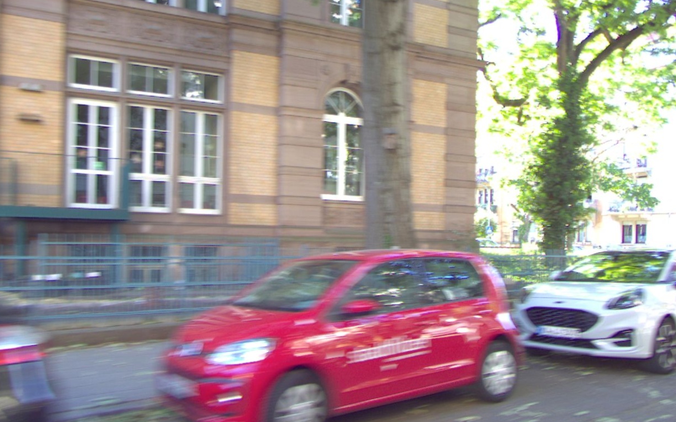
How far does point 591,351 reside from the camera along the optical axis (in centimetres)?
803

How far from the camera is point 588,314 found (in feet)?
23.3

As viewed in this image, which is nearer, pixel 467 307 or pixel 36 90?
pixel 467 307

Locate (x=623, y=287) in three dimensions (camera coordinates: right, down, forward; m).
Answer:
(3.48, 0.91, 7.21)

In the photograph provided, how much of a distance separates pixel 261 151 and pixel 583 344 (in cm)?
900

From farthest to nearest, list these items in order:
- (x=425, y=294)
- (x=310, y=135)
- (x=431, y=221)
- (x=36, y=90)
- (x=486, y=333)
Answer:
1. (x=431, y=221)
2. (x=310, y=135)
3. (x=36, y=90)
4. (x=486, y=333)
5. (x=425, y=294)

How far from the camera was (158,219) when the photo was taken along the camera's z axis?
41.6ft

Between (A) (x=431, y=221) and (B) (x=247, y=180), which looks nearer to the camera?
(B) (x=247, y=180)

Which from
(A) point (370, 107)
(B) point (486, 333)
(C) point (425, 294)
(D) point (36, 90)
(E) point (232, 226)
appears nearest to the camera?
(C) point (425, 294)

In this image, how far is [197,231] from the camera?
1306cm

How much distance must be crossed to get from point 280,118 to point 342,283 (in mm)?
10179

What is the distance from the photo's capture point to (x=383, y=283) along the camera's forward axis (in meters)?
6.46

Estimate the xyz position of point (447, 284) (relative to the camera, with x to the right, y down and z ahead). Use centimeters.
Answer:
(108, 70, 558)

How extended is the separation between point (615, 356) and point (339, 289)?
511 centimetres

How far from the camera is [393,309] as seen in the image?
4.74 meters

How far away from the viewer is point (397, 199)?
10.5 meters

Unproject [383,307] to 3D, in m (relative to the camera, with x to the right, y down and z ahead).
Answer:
(0.38, 0.79, 4.71)

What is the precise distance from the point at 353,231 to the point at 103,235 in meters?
6.49

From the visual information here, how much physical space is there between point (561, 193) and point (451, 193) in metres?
3.97

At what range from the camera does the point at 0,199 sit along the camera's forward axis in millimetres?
9623

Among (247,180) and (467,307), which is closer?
(467,307)

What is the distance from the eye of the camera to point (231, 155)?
13549 mm

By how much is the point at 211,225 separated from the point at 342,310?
372 inches
